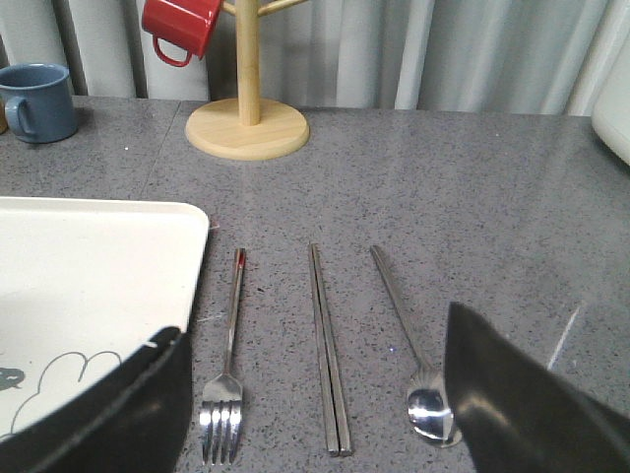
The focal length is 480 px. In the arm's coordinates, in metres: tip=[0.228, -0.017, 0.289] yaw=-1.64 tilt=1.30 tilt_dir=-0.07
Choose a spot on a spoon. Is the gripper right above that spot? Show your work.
Spoon: at (410, 340)
Going straight down, the gripper lands: below the picture
Gap right in the picture ≈ 0.068 m
Gap up in the picture ≈ 0.159 m
Picture right, in the arm's axes = (cos(yaw), sin(yaw)) = (cos(-1.64), sin(-1.64)) = (-0.069, -0.998)
Picture up, in the arm's axes = (-sin(yaw), cos(yaw)) = (0.998, -0.069)
Move = gap right * picture right + gap up * picture up = 0.068 * (-0.069, -0.998) + 0.159 * (0.998, -0.069) = (0.154, -0.079) m
New position = tip + move = (0.228, -0.017) + (0.154, -0.079) = (0.382, -0.096) m
Length of the move = sqrt(0.154^2 + (-0.079)^2) = 0.173 m
Lined up (within 0.02 m)? 0.173 >= 0.02, so no
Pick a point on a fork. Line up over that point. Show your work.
Fork: at (228, 365)
Going straight down, the gripper lands: below the picture
Gap right in the picture ≈ -0.059 m
Gap up in the picture ≈ 0.132 m
Picture right, in the arm's axes = (cos(yaw), sin(yaw)) = (cos(-1.64), sin(-1.64)) = (-0.069, -0.998)
Picture up, in the arm's axes = (-sin(yaw), cos(yaw)) = (0.998, -0.069)
Move = gap right * picture right + gap up * picture up = -0.059 * (-0.069, -0.998) + 0.132 * (0.998, -0.069) = (0.136, 0.050) m
New position = tip + move = (0.228, -0.017) + (0.136, 0.050) = (0.364, 0.033) m
Length of the move = sqrt(0.136^2 + 0.050^2) = 0.145 m
Lined up before moving (within 0.02 m)? 0.145 >= 0.02, so no
